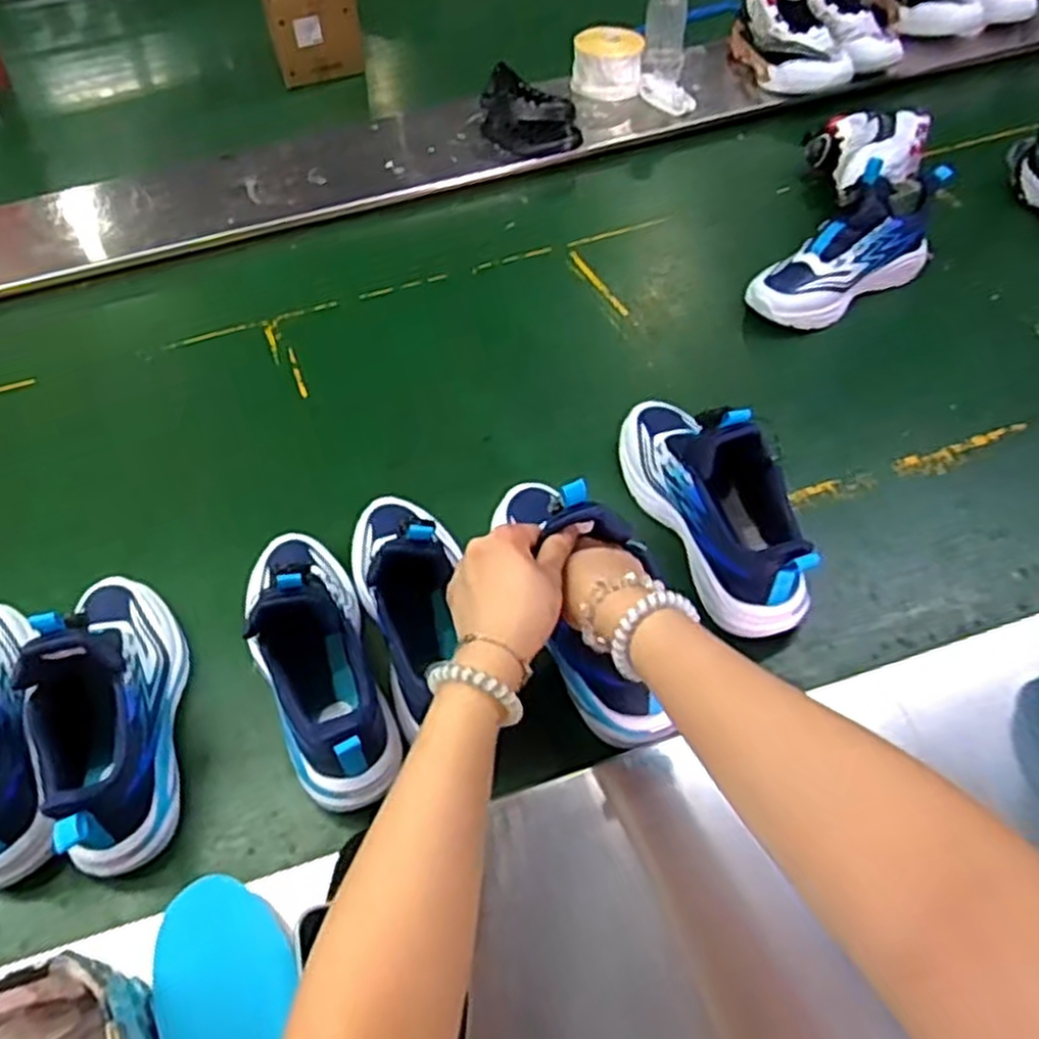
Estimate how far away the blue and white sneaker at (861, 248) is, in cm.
83.6
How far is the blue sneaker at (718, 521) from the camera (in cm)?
64.5
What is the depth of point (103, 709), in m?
0.527
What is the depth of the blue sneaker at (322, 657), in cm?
57.9
